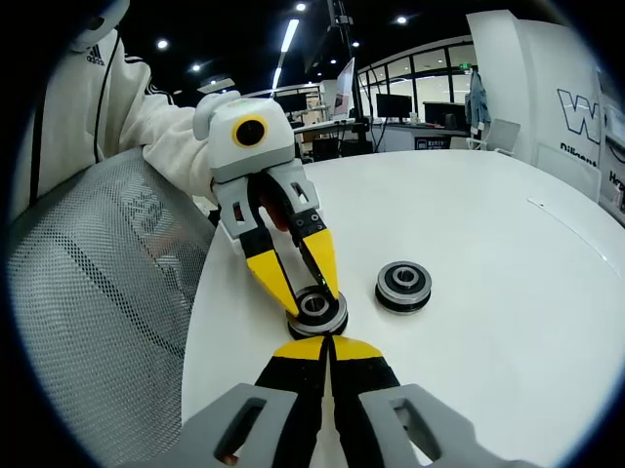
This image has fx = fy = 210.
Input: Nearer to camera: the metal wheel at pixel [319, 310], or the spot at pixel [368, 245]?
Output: the metal wheel at pixel [319, 310]
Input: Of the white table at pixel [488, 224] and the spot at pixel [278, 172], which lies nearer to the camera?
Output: the spot at pixel [278, 172]
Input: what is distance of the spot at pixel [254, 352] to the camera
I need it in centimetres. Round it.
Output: 12 cm
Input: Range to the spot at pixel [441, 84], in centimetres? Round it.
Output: 252 cm
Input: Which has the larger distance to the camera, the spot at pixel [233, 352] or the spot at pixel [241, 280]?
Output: the spot at pixel [241, 280]
